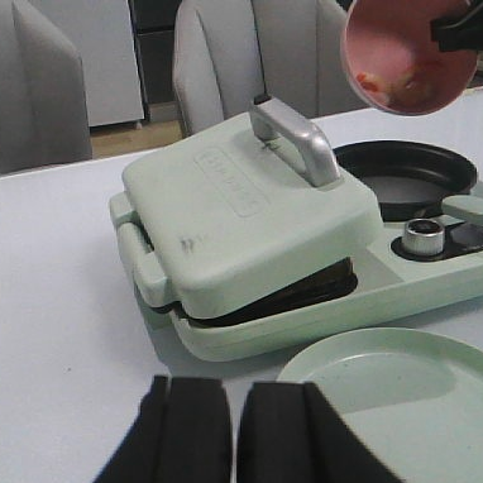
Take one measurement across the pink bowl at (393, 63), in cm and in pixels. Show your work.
True size: about 11.6 cm
Edges: (342, 57), (476, 57)
Size in pixels = 476 - 342 = 134 px
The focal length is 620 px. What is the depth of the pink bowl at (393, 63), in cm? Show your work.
Depth = focal length * true size / size in pixels = 620 * 11.6 / 134 = 53.7 cm
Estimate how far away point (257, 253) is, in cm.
43.5
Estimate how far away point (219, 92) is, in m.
1.40
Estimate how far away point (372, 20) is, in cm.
56.0
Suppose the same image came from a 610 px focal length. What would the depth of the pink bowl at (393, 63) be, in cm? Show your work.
Depth = focal length * true size / size in pixels = 610 * 11.6 / 134 = 52.8 cm
